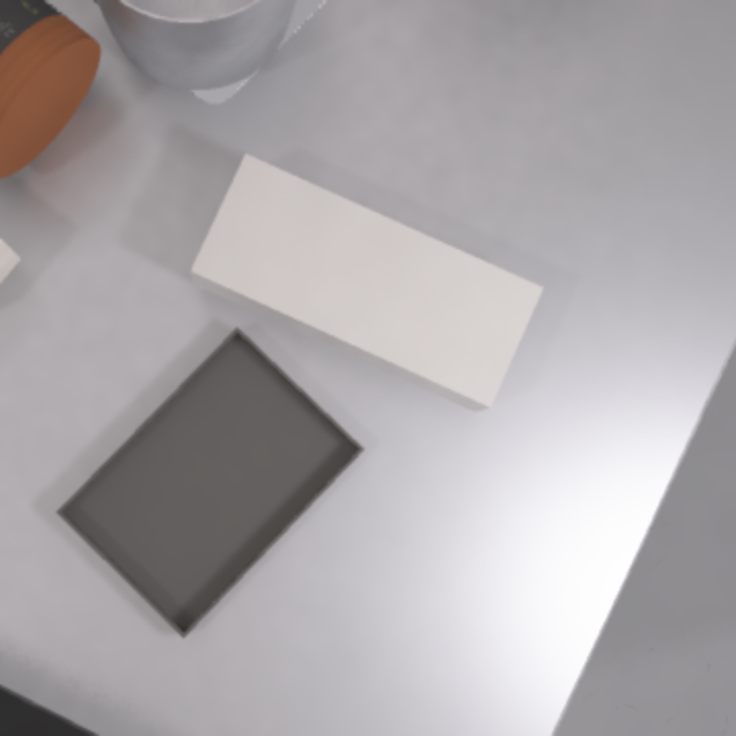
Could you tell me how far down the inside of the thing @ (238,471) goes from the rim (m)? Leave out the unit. 0.01
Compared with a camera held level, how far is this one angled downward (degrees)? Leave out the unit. 82
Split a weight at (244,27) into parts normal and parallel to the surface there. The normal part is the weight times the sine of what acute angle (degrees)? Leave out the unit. 0
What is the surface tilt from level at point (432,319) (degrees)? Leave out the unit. 0
